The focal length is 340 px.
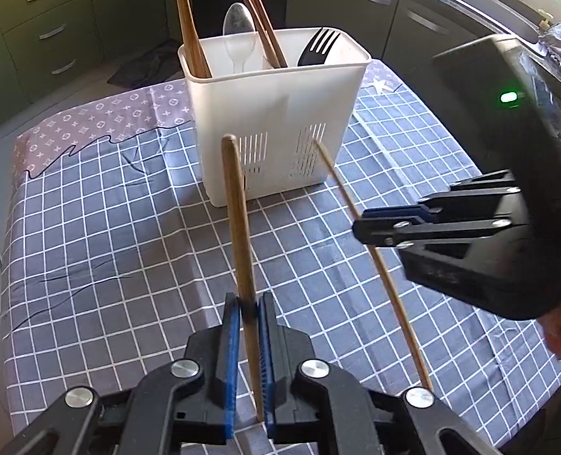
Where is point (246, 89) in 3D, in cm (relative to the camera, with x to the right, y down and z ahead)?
(-2.2, -9.6, 21.9)

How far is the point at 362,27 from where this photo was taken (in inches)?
33.28

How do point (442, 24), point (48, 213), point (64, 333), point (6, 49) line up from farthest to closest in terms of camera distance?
1. point (6, 49)
2. point (442, 24)
3. point (48, 213)
4. point (64, 333)

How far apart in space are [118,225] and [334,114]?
0.235 m

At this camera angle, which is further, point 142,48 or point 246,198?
point 142,48

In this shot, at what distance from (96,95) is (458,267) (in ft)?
6.011

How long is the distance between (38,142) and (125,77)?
1.456 metres

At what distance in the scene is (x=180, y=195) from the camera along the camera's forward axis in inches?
13.46

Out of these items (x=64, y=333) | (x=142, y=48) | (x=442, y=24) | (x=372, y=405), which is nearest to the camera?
(x=372, y=405)

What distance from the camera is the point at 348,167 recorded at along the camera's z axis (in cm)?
38.7

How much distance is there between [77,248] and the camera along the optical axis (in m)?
0.296

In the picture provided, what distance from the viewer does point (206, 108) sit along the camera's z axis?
223 mm

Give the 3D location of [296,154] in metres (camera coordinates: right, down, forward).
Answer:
(0.015, -0.067, 0.303)

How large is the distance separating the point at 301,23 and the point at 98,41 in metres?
1.100

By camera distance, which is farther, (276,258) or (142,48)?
(142,48)

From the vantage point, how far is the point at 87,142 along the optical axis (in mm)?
371

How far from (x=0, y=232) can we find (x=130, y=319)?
1.255 m

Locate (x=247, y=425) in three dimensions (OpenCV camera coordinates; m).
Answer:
(-0.023, 0.159, 0.234)

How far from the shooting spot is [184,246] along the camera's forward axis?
0.311 metres

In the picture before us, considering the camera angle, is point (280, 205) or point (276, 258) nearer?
point (276, 258)

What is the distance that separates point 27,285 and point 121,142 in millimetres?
207

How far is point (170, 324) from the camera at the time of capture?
271mm

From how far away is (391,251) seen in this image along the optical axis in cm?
33.3
